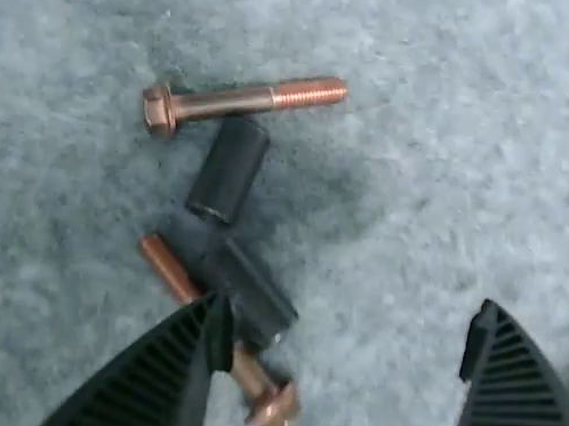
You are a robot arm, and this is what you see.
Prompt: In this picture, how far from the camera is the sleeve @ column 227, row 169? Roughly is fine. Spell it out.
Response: one hundred seventy millimetres

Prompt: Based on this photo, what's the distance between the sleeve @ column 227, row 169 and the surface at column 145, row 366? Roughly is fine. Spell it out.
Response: eighty-six millimetres

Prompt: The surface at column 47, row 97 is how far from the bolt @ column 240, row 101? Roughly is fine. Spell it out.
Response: sixty-seven millimetres

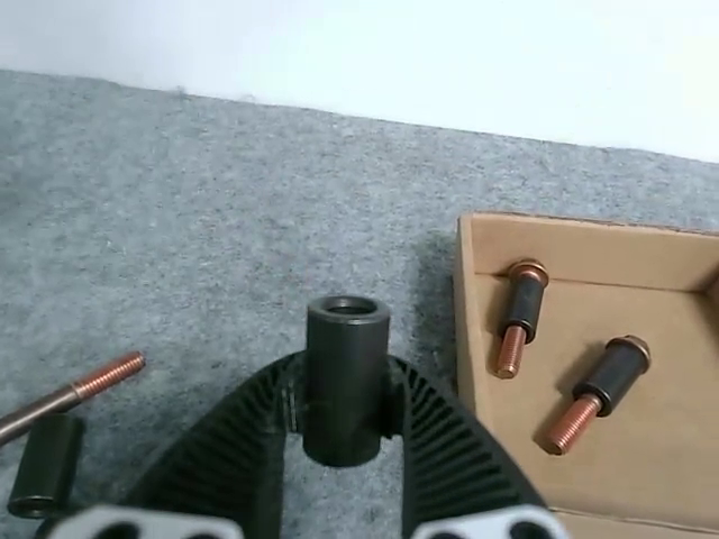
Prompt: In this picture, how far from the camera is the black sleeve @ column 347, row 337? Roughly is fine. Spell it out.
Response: one hundred nine millimetres

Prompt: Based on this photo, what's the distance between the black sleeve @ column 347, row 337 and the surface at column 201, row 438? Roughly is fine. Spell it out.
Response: thirty-five millimetres

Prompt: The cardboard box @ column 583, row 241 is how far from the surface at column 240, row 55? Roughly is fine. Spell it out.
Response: three hundred ten millimetres

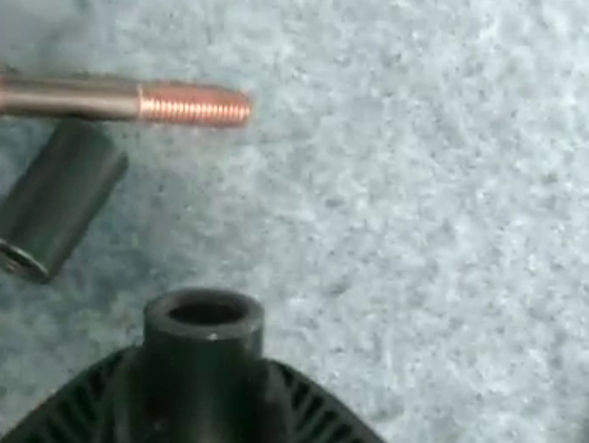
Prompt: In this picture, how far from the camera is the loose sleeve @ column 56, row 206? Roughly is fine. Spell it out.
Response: one hundred fifty-nine millimetres

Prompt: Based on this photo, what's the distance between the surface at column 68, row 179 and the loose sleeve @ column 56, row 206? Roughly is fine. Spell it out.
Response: seven millimetres

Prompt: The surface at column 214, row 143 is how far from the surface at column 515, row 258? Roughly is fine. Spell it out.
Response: ninety-one millimetres

